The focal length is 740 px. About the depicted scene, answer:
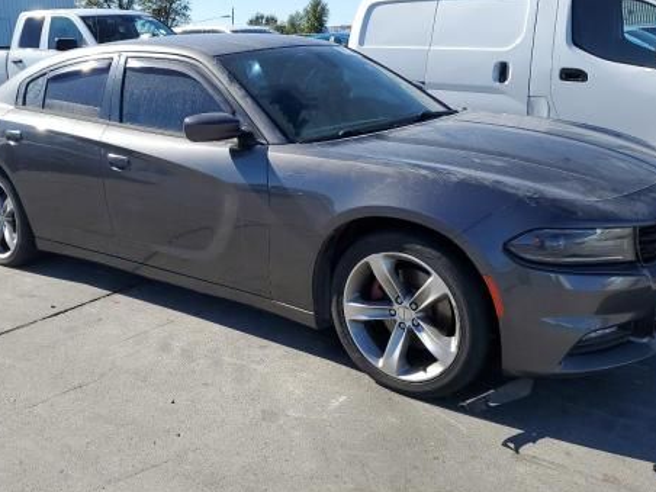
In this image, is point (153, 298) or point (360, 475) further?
point (153, 298)

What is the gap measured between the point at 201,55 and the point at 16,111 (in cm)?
159

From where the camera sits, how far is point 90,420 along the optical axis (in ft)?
10.3

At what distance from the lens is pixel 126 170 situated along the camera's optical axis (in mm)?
3967

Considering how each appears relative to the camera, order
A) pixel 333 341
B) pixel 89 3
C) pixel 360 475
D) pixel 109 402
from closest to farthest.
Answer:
pixel 360 475 < pixel 109 402 < pixel 333 341 < pixel 89 3

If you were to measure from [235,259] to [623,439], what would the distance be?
1.87m

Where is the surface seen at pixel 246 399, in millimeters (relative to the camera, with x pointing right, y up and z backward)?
(-366, -685, -3297)

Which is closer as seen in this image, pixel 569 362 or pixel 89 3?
pixel 569 362

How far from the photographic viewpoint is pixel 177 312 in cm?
427

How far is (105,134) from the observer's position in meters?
4.11

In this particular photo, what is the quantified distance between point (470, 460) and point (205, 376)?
1.31 metres

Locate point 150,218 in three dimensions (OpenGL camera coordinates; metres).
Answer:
(-0.96, 0.15, -3.95)

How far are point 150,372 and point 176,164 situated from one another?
41.5 inches

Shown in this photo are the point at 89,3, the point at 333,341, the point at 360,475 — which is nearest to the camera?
the point at 360,475

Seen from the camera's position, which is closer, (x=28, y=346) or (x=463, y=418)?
(x=463, y=418)

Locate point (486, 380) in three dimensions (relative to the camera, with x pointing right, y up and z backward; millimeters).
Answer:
(715, -608, -3404)

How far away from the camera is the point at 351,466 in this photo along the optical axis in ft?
9.21

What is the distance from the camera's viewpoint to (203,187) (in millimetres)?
3670

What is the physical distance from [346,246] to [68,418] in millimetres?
1431

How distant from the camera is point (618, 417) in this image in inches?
124

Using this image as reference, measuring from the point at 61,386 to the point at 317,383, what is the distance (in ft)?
3.93

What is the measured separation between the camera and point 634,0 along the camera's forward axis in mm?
6402

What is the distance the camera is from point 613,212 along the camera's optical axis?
293 cm
